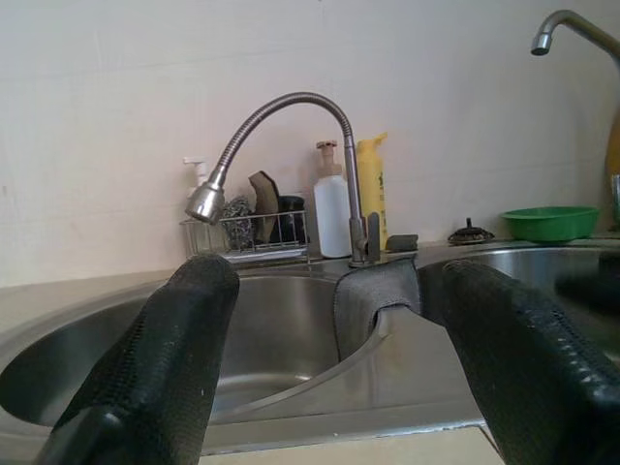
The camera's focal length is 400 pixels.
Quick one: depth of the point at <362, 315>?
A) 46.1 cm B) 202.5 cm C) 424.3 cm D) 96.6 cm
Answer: A) 46.1 cm
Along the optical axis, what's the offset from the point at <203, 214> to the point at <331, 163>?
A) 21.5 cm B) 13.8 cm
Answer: A) 21.5 cm
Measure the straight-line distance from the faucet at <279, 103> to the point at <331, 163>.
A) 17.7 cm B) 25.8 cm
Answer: A) 17.7 cm
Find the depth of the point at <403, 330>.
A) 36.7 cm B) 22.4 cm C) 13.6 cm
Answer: A) 36.7 cm
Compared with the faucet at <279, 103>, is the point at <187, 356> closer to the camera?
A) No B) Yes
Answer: B) Yes
